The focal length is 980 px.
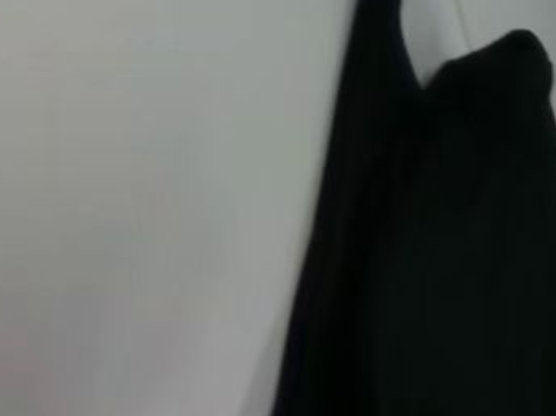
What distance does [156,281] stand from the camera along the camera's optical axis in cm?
18.1

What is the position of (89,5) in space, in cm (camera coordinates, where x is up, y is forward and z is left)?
(3.6, 17.0, 3.3)

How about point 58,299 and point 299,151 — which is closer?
point 58,299

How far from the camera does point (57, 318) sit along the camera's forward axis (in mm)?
153

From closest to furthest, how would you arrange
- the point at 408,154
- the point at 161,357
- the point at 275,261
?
the point at 161,357 < the point at 275,261 < the point at 408,154

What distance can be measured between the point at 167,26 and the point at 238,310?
62 mm

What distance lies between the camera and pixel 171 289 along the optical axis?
18.5cm

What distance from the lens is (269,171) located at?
0.233 meters

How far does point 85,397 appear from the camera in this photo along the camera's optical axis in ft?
0.515

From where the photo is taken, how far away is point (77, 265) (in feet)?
0.522

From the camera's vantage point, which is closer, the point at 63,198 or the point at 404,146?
the point at 63,198

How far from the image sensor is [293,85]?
0.253m

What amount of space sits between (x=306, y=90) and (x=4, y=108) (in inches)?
4.96

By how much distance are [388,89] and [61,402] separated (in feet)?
0.622

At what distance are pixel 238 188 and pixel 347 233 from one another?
6.5 cm

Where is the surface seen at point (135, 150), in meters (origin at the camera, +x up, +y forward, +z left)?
(0.011, 0.179, 0.026)

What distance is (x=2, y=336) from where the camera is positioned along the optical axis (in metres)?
0.141

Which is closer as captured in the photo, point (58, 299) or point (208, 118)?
point (58, 299)

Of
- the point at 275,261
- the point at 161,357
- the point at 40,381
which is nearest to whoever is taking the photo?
the point at 40,381

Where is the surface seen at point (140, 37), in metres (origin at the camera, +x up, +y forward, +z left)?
(0.033, 0.185, 0.026)

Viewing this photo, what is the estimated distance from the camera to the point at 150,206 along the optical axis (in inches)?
7.15

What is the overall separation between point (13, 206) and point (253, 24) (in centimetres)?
10.4

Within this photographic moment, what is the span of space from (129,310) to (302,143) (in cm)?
9.6
